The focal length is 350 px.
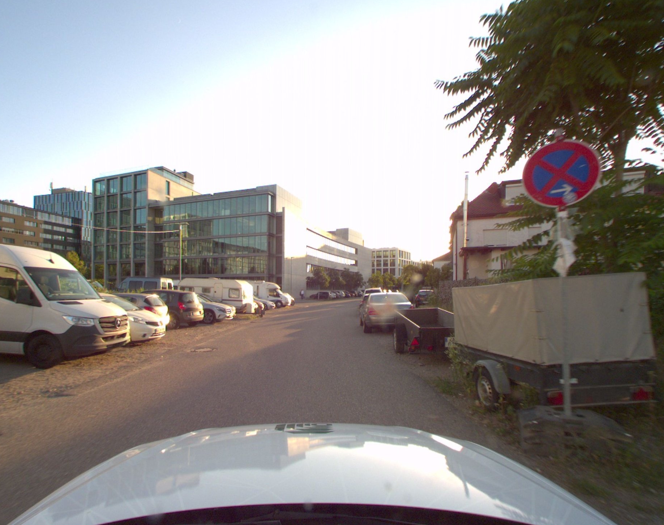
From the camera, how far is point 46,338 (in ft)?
21.2

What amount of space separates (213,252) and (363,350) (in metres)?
57.6

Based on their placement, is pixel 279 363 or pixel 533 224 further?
pixel 279 363

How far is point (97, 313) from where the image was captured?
7001 millimetres

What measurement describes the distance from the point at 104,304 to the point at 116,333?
2.54 feet

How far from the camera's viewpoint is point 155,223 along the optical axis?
68.5 meters

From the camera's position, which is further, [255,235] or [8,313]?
[255,235]

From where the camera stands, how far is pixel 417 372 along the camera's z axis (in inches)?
266

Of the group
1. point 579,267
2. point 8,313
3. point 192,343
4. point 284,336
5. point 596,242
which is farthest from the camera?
point 284,336

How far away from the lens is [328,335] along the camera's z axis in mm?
12164

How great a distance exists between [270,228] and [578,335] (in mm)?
59226

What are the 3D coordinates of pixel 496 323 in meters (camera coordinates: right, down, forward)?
(2.00, 0.76, 4.51)

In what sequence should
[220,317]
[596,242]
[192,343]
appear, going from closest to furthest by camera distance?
[596,242], [192,343], [220,317]

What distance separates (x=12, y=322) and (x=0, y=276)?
3.49ft

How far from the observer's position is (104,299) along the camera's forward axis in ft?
26.7

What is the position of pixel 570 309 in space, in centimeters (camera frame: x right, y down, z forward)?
(247, 50, 392)

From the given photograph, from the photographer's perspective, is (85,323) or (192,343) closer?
(85,323)

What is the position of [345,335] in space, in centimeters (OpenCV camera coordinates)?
(37, 254, 1214)

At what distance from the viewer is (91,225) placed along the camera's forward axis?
234ft

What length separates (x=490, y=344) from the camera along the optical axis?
15.5 feet

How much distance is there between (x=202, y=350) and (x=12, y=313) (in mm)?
4187

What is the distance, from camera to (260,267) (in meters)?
58.7

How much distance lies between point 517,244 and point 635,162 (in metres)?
1.50
